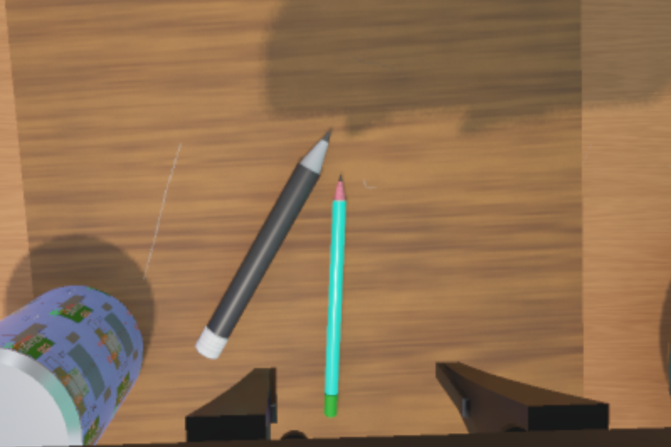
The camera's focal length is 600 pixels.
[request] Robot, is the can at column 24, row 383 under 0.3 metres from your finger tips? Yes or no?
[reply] yes
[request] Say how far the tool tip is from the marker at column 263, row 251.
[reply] 0.173 metres
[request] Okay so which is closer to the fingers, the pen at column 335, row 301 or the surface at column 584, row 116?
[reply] the pen at column 335, row 301
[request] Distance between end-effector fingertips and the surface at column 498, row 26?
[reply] 0.240 metres
